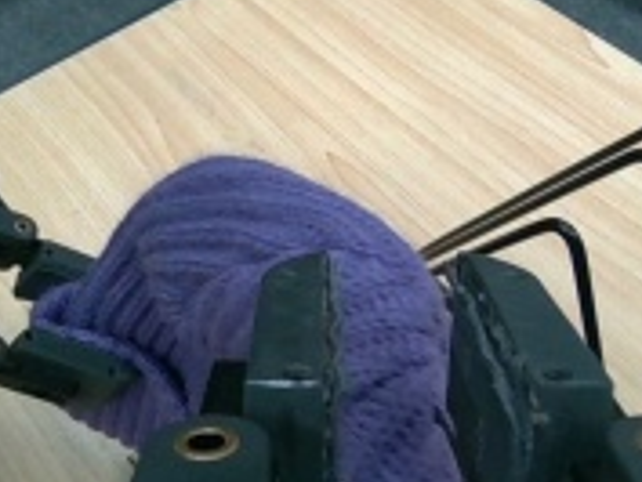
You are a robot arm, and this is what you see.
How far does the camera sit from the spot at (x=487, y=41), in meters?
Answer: about 0.471 meters
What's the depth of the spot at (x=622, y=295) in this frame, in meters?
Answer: about 0.366 meters
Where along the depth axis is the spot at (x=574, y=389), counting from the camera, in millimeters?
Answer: about 74 millimeters
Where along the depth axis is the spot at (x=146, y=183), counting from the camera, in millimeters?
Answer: about 413 millimeters
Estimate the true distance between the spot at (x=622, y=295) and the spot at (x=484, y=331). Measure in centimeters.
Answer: about 30.1 centimeters
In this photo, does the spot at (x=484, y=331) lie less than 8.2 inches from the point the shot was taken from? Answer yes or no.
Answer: yes
